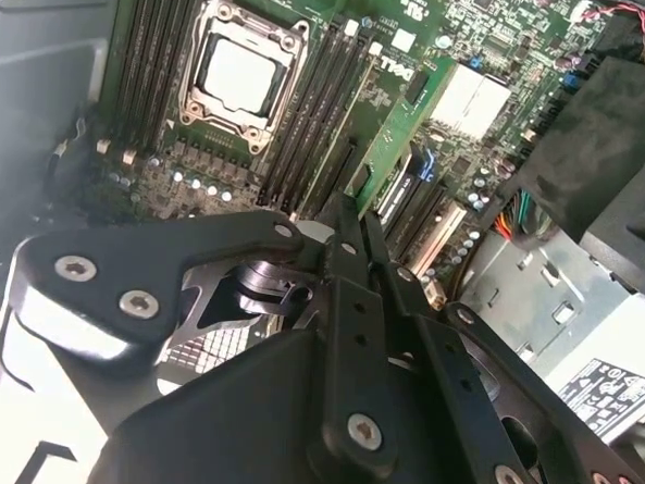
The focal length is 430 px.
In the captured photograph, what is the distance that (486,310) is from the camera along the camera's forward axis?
337mm

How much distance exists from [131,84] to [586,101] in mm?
314

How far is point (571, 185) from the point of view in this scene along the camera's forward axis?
0.860 feet

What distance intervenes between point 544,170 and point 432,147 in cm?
8.3

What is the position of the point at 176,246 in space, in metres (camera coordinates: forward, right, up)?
(0.091, -0.031, -0.001)

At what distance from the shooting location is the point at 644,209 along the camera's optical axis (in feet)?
0.722

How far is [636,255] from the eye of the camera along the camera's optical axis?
221 millimetres

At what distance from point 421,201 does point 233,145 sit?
0.159 metres

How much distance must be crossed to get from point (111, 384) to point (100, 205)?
0.337 m

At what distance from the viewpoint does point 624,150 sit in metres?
0.235

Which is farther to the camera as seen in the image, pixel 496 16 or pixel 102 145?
pixel 102 145

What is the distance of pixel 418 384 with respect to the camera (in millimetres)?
91

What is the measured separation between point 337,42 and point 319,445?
0.941 feet

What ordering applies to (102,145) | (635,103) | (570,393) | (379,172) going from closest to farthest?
(379,172), (635,103), (570,393), (102,145)

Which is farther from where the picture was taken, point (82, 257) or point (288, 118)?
point (288, 118)

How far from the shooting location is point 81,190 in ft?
1.140

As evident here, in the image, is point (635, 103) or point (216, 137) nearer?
point (635, 103)

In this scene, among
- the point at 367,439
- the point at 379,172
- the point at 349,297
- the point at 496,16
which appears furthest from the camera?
the point at 496,16

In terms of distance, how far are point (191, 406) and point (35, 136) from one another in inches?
10.45

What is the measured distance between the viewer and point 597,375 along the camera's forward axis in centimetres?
25.5

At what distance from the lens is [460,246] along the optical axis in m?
0.373

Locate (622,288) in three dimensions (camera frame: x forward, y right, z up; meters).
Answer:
(0.232, 0.163, -0.025)

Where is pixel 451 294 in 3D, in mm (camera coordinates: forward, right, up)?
(382, 115, -46)
